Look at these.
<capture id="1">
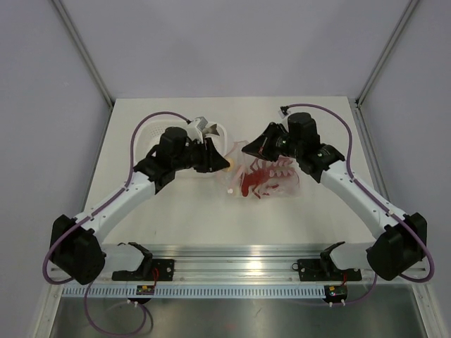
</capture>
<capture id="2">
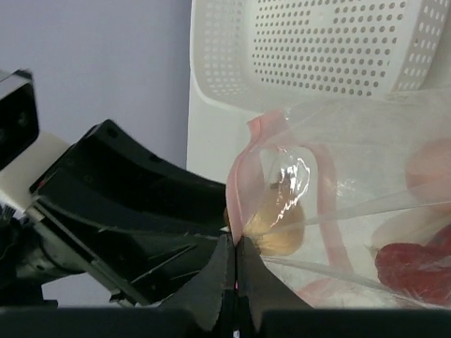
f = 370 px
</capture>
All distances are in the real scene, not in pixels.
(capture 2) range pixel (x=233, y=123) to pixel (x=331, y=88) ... 8.7 in.
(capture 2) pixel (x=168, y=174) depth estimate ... 9.7 in.
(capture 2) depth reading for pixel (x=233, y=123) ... 24.6 in.
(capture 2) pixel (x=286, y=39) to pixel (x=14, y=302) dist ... 16.8 in.
